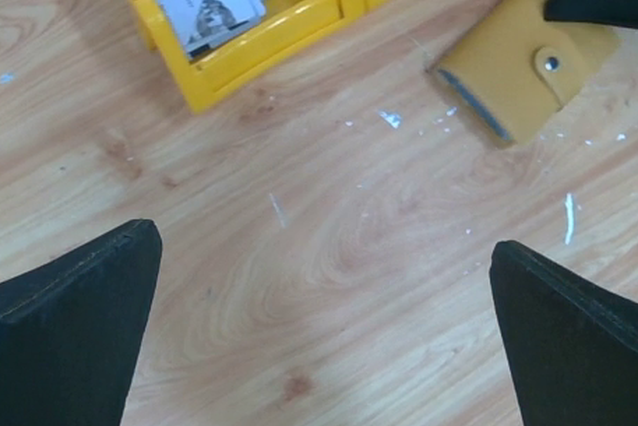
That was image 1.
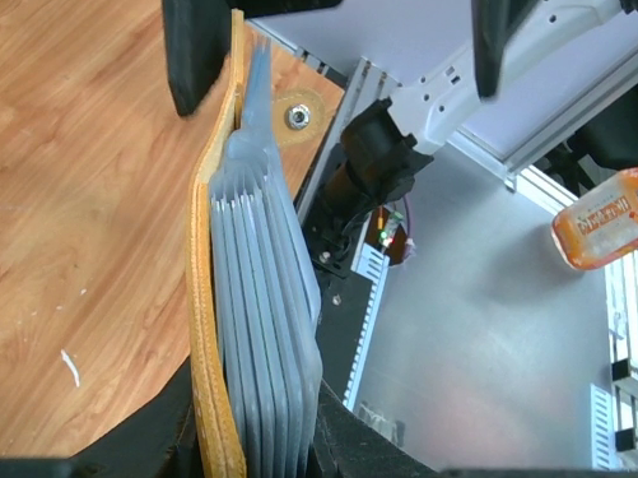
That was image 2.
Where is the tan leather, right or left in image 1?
right
